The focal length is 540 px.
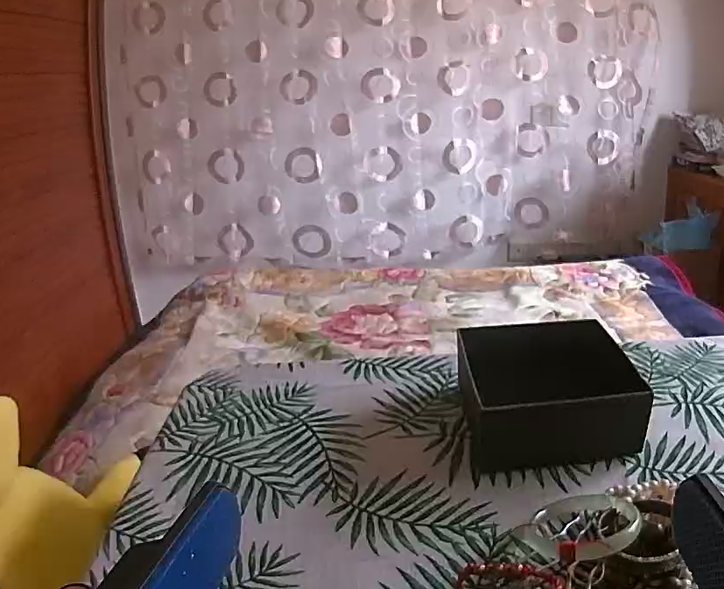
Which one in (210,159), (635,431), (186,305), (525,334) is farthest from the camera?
(210,159)

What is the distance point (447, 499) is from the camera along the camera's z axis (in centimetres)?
34.0

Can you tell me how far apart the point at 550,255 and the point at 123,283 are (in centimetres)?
171.5

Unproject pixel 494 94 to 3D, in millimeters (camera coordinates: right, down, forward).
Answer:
(507, -817, 2031)

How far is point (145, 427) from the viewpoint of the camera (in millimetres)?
834

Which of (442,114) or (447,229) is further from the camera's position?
(447,229)

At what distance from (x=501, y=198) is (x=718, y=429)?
6.288 feet

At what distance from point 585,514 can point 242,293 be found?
1.245 metres

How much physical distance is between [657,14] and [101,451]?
2466 mm

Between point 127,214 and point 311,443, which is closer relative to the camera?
point 311,443

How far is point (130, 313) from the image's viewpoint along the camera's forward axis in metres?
1.385

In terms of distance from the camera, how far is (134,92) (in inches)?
80.57

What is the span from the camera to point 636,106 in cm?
198.9

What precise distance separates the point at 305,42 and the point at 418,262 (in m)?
1.040

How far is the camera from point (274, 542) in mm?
318

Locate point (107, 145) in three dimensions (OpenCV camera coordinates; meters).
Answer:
(-0.666, -0.382, 1.243)

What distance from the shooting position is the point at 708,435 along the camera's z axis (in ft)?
1.159

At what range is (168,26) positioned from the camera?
1.954 metres

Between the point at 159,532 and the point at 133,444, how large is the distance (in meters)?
0.510

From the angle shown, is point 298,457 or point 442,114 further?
point 442,114

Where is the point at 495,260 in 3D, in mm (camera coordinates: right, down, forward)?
(570, -148, 2274)

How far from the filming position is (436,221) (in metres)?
2.226

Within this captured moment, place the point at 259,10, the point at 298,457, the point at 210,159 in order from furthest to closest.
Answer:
the point at 210,159
the point at 259,10
the point at 298,457
